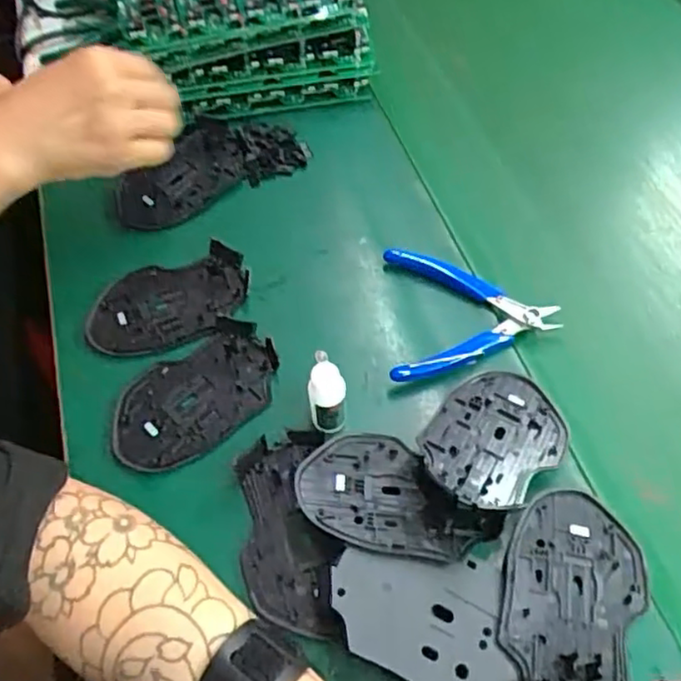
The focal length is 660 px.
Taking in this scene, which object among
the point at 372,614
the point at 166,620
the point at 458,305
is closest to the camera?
the point at 166,620

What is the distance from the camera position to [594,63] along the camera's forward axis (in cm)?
88.2

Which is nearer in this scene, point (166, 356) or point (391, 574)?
point (391, 574)

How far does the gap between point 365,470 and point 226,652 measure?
0.419 feet

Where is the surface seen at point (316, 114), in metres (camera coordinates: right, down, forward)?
(-0.021, -0.205, 0.600)

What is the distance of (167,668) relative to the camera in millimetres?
300

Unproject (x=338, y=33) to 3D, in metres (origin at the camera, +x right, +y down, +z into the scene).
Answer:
(-0.002, -0.265, 0.572)

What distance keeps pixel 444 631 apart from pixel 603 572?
0.098m

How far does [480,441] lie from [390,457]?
54 mm

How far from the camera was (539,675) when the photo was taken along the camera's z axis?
0.332 meters

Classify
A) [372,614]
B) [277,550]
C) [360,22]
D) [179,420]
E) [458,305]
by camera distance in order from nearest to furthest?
1. [372,614]
2. [277,550]
3. [179,420]
4. [458,305]
5. [360,22]

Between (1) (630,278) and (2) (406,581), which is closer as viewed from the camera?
(2) (406,581)

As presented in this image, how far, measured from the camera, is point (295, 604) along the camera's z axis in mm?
364

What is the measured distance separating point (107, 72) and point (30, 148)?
69 millimetres

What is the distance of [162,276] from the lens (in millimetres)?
489

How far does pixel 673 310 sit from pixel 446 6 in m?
0.662

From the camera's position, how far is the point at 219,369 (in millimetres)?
445

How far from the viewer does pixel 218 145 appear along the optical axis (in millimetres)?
555

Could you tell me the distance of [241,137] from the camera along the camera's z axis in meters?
0.562

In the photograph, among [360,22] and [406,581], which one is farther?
[360,22]

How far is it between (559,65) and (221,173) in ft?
2.227

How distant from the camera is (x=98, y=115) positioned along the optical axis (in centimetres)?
42.2

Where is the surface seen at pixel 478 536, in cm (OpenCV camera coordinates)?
(7.6, 10.9, 36.8)
